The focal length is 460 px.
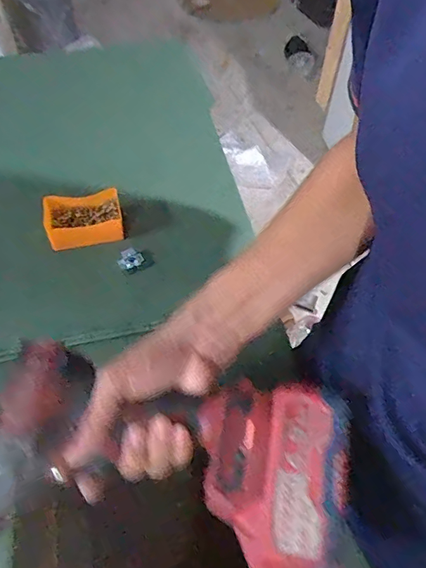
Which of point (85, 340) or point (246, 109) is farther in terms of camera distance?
point (246, 109)

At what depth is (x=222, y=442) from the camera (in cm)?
30.4

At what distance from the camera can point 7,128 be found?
0.549 metres

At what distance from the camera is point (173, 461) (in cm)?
32.5

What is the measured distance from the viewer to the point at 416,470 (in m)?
0.299

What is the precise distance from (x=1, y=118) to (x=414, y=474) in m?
0.541

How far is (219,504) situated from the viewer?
291 mm

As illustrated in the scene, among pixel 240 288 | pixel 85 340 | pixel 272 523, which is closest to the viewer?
pixel 272 523

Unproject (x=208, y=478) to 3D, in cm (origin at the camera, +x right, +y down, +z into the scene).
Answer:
(-0.3, 12.7, 29.7)

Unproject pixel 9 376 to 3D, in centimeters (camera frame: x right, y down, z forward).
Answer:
(-22.2, 10.0, 49.6)

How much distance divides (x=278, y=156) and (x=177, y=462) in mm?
1581

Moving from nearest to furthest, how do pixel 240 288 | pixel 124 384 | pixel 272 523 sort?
pixel 272 523 → pixel 124 384 → pixel 240 288

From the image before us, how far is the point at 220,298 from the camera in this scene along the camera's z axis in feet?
1.198

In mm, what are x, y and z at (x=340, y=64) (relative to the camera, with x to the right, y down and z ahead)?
(466, -802, 1666)

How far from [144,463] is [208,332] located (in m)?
0.105

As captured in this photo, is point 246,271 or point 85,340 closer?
point 246,271

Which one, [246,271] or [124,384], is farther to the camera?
[246,271]

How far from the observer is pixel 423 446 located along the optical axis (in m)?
0.285

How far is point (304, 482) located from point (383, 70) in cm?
23.9

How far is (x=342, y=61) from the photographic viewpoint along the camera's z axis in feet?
5.469

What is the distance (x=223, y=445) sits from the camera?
0.303 metres

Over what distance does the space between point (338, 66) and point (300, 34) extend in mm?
543
